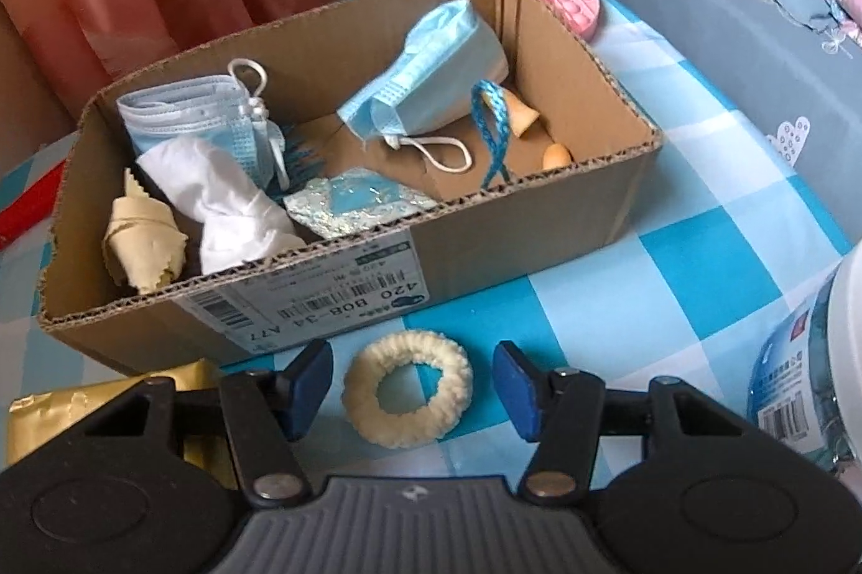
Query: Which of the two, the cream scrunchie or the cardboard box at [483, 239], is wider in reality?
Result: The cardboard box
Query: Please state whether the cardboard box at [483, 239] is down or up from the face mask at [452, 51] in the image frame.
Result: Down
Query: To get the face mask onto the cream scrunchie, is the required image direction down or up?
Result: Down
